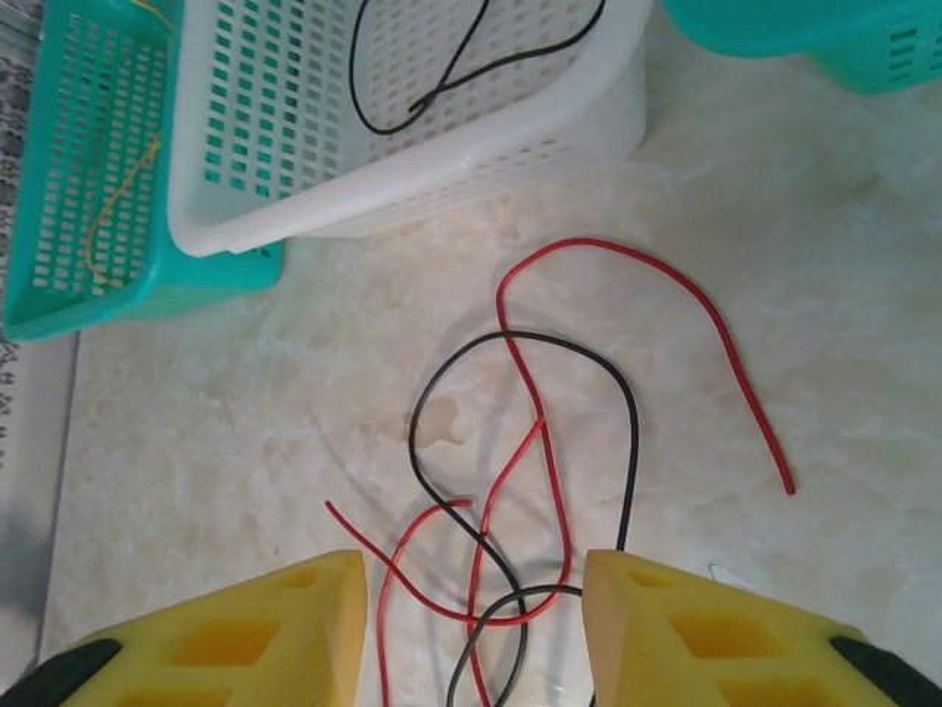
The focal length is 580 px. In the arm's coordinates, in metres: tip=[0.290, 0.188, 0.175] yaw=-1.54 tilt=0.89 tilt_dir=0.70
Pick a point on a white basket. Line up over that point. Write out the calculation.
White basket: at (275, 161)
Spot straight below the gripper: (734, 519)
Error right in the image ≈ -0.223 m
Error up in the image ≈ 0.201 m
Image right, in the arm's axes = (cos(yaw), sin(yaw)) = (cos(-1.54), sin(-1.54)) = (0.031, -1.000)
Image up, in the arm's axes = (-sin(yaw), cos(yaw)) = (1.000, 0.031)
Move = error right * image right + error up * image up = -0.223 * (0.031, -1.000) + 0.201 * (1.000, 0.031) = (0.194, 0.229) m
Target = tip + move = (0.290, 0.188) + (0.194, 0.229) = (0.484, 0.417) m
Length of the move = sqrt(0.194^2 + 0.229^2) = 0.300 m
Lined up already (within 0.02 m)? 0.300 >= 0.02, so no
